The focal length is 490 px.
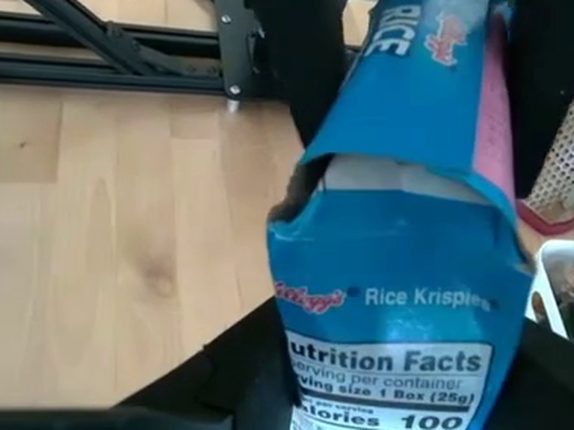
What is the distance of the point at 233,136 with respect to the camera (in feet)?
1.629

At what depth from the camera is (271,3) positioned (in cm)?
8.1

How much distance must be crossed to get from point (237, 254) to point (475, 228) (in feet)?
1.226

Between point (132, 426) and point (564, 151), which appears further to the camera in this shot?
point (564, 151)

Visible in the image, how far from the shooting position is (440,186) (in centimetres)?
6.5

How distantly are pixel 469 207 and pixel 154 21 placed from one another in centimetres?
56.2

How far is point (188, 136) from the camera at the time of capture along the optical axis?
0.485m

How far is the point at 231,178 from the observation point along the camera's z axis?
1.541 feet

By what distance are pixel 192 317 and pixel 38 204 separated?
157 millimetres

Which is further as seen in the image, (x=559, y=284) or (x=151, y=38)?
(x=151, y=38)

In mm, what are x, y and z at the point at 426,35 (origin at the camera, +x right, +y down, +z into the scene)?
(23, -30, 81)

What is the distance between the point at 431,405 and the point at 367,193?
0.123 ft

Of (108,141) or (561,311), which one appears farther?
(108,141)

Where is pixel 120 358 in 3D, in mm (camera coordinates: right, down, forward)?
(-120, 105, 367)

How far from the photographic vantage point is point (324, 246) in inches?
2.69

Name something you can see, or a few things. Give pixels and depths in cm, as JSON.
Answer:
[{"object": "nutrition panel", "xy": [375, 374], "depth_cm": 7.5}]

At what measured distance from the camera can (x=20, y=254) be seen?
0.394 meters

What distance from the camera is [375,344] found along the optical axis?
7.3 cm
